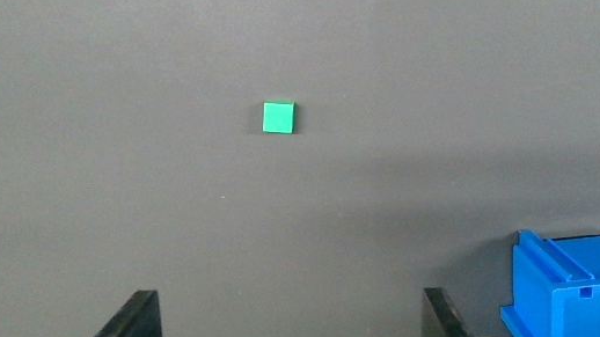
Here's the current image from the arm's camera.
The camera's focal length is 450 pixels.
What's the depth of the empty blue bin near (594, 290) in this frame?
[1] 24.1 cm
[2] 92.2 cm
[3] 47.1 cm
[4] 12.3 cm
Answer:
3
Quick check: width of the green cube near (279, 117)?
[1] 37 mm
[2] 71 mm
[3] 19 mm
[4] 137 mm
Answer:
1
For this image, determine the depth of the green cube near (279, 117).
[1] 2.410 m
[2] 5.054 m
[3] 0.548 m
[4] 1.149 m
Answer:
3
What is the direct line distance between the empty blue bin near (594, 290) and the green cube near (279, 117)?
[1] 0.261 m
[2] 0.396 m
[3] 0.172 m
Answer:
2
